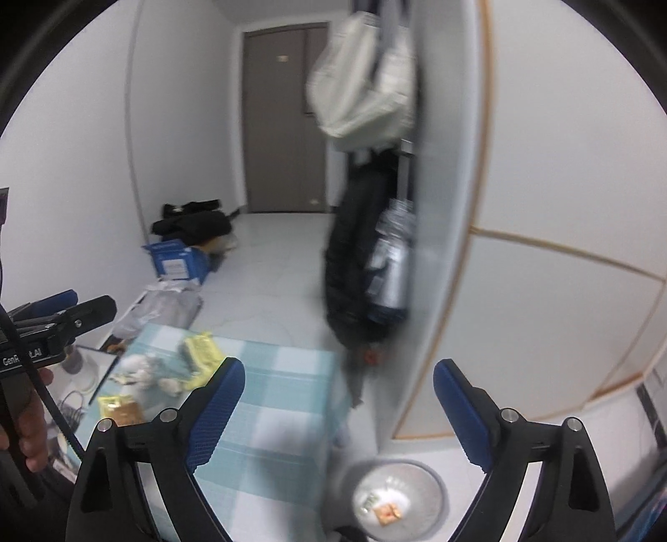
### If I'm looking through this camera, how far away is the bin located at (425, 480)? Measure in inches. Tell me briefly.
Seen from the camera, the bin located at (425, 480) lies at a depth of 16.7 inches.

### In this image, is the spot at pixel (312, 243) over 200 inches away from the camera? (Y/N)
N

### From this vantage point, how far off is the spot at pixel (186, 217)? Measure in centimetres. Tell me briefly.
The spot at pixel (186, 217) lies at roughly 115.8 centimetres from the camera.

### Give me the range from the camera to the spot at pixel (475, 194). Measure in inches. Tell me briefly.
The z-distance from the camera to the spot at pixel (475, 194) is 9.5 inches.

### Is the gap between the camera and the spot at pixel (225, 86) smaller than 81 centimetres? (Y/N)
N

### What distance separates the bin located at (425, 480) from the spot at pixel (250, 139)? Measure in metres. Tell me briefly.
From the bin located at (425, 480) to the spot at pixel (250, 139) it is 2.761 metres.

